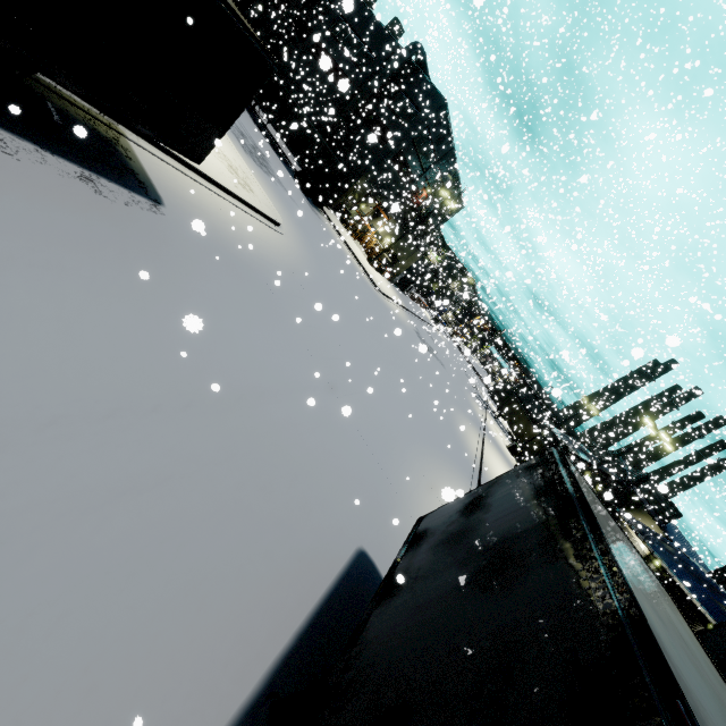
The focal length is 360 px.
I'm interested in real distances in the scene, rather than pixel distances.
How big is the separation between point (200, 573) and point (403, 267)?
42745 mm

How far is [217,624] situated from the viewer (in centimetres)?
416

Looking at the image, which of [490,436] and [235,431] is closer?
[235,431]

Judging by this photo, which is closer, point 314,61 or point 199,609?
point 199,609

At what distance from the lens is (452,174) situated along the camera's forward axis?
47.4 meters

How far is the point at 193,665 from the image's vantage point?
3.72 metres

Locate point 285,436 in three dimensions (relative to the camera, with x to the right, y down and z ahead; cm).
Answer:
(-160, 151, 748)

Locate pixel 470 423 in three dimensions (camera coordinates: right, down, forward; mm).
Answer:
(8679, 4914, 29391)

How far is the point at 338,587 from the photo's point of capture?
6.12 meters

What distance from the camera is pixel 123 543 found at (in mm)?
3857

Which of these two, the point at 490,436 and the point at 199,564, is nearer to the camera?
the point at 199,564

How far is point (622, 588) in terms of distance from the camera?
7.97ft

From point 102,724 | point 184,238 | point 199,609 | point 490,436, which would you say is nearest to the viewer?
point 102,724

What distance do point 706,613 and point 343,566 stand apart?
27105 mm

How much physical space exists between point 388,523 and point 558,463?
4.98 m

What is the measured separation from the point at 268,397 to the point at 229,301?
285 cm

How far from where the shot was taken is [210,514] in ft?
16.2

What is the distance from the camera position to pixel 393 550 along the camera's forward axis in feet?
27.1

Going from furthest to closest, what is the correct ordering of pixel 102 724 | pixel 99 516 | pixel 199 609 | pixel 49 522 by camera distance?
pixel 199 609 > pixel 99 516 > pixel 49 522 > pixel 102 724

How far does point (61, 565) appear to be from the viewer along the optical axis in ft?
11.0

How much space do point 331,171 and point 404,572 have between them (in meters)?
31.5

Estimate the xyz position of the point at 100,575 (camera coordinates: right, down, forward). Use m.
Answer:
(-2.56, 2.07, 3.54)

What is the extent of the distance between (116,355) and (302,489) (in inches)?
152
